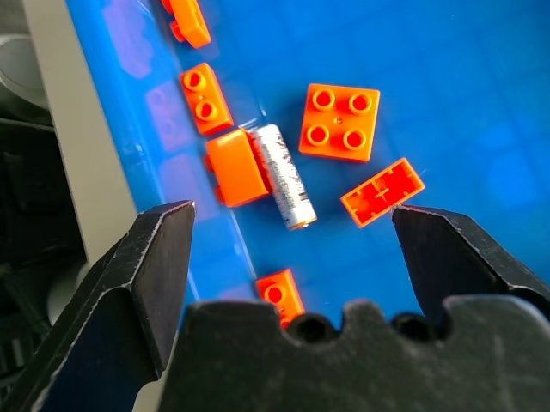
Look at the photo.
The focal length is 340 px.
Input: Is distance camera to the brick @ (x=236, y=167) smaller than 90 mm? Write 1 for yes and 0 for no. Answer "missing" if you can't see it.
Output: 0
